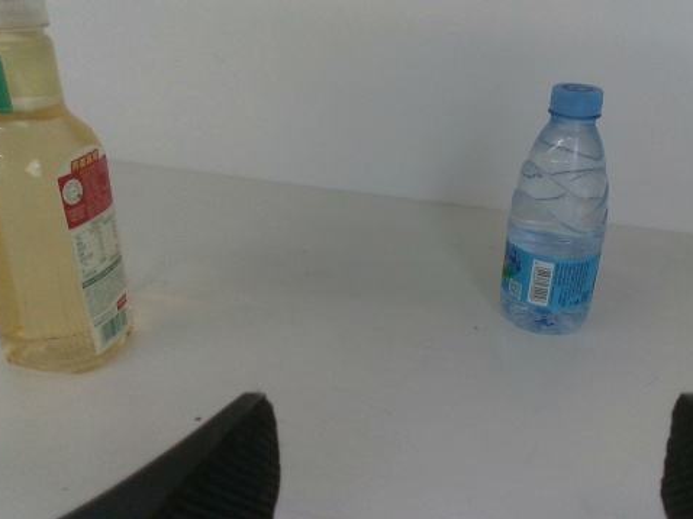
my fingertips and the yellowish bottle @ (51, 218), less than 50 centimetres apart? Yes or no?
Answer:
yes
